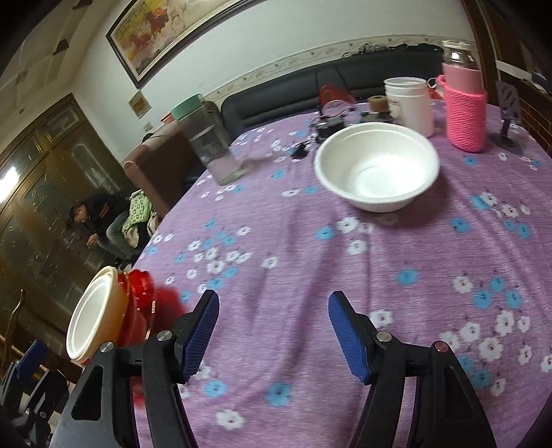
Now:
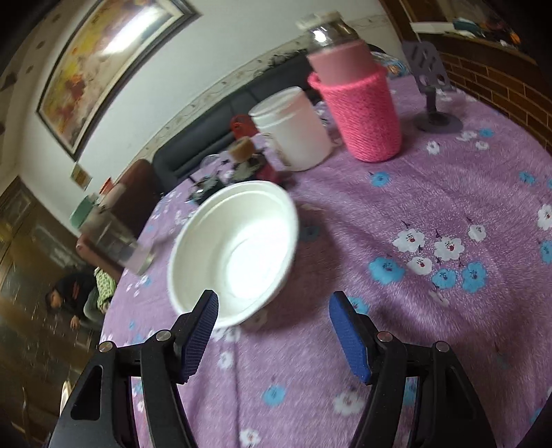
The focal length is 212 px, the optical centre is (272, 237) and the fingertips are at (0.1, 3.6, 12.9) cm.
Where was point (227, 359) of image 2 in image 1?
[360, 246]
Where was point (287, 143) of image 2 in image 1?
[408, 114]
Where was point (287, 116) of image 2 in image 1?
[415, 95]
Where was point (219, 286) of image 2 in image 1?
[350, 191]
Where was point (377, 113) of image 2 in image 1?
[477, 118]
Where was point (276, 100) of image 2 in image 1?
[405, 81]
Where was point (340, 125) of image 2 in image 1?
[450, 116]
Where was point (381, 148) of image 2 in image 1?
[473, 142]
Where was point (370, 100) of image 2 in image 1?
[476, 108]
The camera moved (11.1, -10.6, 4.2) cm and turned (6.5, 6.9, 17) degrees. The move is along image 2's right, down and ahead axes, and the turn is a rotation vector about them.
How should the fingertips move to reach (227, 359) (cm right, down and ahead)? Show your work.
In image 1: (360, 246)
Lens distortion: too large to triangulate
Depth by eye ≈ 17.6 cm
Right of the camera ≈ -4.4 cm
Down from the camera ≈ 11.7 cm
Offset = (right, down, depth) - fingertips = (-4.4, 11.7, 17.6) - (0.1, 3.6, 12.9) = (-4.5, 8.1, 4.7) cm
If I closed now, would that point be between the fingertips? no
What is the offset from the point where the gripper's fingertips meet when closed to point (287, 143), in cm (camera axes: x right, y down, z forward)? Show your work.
In image 1: (408, 114)
Lens distortion: too large to triangulate
Depth by eye ≈ 26.1 cm
Right of the camera ≈ 1.9 cm
Down from the camera ≈ -12.5 cm
Offset = (right, down, depth) - fingertips = (1.9, -12.5, 26.1) - (0.1, 3.6, 12.9) = (1.8, -16.1, 13.2) cm
If I closed now, would that point be between the fingertips? no
